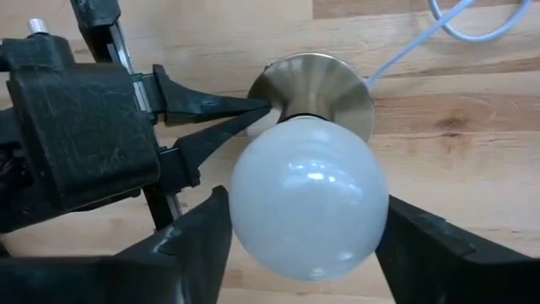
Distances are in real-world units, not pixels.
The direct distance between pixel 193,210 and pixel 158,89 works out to 99 millimeters.
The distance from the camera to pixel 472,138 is 213 millimeters.
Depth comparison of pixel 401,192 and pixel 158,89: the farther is pixel 401,192.
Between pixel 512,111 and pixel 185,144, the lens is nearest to pixel 185,144.
